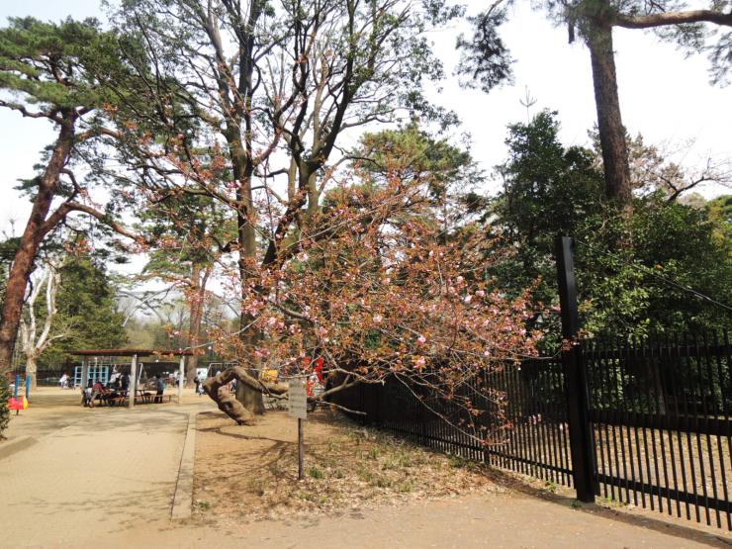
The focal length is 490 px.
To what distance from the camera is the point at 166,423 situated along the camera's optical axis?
14.4 meters

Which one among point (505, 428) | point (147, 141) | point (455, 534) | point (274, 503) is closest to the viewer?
point (455, 534)

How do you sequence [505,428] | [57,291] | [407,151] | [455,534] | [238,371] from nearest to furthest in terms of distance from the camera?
[455,534], [505,428], [238,371], [407,151], [57,291]

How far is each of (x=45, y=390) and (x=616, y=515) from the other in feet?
142

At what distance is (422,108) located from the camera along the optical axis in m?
13.5

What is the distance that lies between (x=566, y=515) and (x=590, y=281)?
639cm

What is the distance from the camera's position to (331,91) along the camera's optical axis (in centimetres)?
1244

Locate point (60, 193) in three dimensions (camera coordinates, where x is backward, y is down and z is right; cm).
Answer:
(-1925, -316, -1190)

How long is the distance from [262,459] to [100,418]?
33.8 feet

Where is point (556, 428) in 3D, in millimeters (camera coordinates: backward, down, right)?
(-6469, 2022, 2495)

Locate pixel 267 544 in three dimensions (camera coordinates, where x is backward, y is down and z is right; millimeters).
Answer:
(-4633, 2534, -924)

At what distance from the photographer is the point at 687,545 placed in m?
4.56

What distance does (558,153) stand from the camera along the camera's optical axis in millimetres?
13555

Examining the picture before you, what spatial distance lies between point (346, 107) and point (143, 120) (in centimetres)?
517

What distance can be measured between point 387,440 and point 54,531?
228 inches

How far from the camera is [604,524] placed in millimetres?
5203

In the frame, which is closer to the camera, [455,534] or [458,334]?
[455,534]

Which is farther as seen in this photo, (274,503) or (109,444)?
(109,444)

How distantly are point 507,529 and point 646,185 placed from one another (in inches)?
770

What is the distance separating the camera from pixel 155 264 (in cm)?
2339

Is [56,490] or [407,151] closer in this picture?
[56,490]

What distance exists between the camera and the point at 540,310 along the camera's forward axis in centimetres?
1040

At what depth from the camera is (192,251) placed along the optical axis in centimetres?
1443
